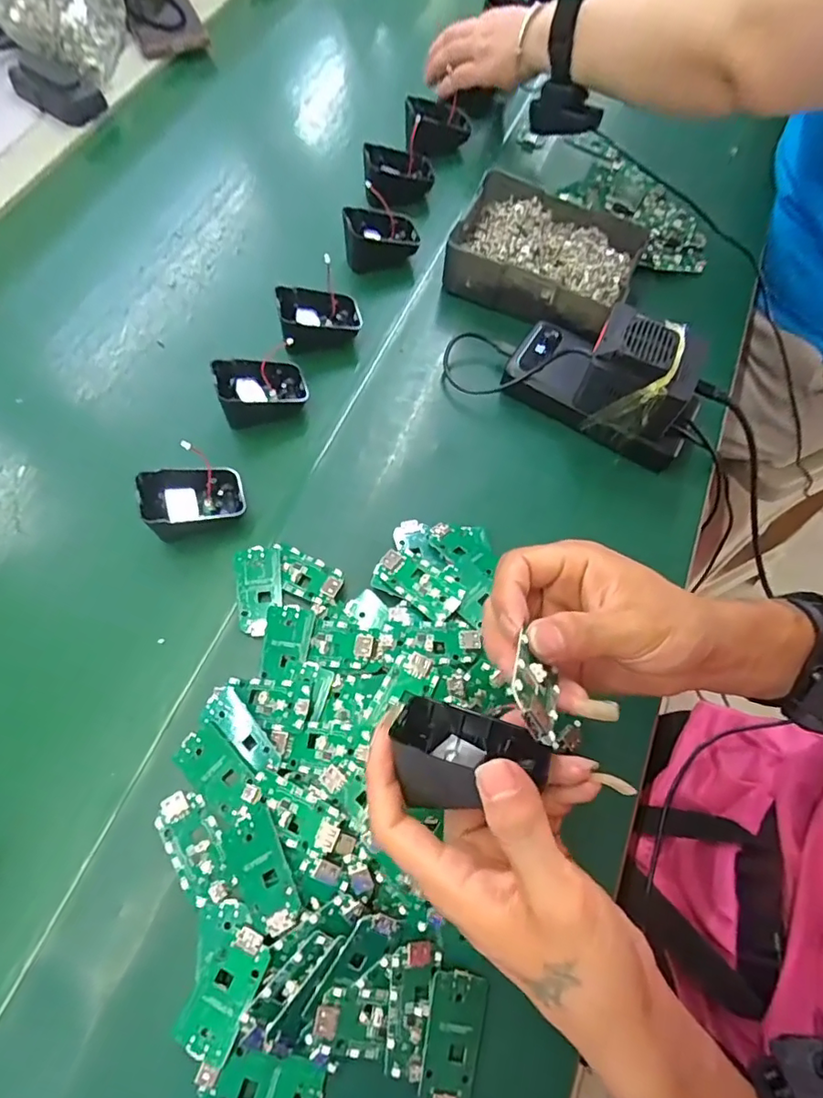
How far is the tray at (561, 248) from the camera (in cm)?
49.8
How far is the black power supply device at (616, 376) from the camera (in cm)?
43.4
